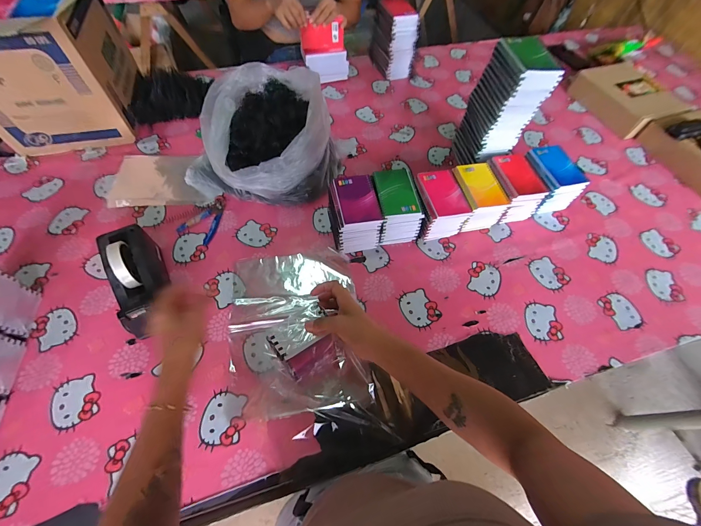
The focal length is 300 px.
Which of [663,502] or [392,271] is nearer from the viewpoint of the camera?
[392,271]

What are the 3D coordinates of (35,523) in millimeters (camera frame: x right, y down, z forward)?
(-460, 380, 436)

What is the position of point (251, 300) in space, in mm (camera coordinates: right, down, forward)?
(-205, 77, 617)

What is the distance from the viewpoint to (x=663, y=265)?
72.8cm

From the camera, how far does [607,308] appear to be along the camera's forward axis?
0.655 metres

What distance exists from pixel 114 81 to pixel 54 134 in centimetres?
21.2

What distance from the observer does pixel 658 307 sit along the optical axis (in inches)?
26.32

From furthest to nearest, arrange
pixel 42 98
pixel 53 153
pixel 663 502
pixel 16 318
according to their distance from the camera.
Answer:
1. pixel 663 502
2. pixel 53 153
3. pixel 42 98
4. pixel 16 318

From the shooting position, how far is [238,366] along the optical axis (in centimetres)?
55.0

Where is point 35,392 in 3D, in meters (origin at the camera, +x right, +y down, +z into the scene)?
(-0.546, 0.225, 0.519)

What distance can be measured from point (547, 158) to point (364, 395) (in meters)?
0.702

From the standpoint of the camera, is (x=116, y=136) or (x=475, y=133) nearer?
(x=475, y=133)

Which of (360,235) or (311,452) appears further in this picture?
(360,235)

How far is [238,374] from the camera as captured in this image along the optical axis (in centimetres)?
54.4

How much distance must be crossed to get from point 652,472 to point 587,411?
346 mm

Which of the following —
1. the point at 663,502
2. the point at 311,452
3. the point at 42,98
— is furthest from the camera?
the point at 663,502

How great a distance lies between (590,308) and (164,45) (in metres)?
2.570

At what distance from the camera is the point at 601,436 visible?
1.364m

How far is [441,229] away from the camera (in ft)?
2.282

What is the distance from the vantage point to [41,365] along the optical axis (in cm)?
54.6

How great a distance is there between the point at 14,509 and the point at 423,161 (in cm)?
104.5

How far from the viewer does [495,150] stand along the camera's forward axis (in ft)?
2.479

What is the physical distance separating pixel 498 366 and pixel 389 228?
35.1 cm
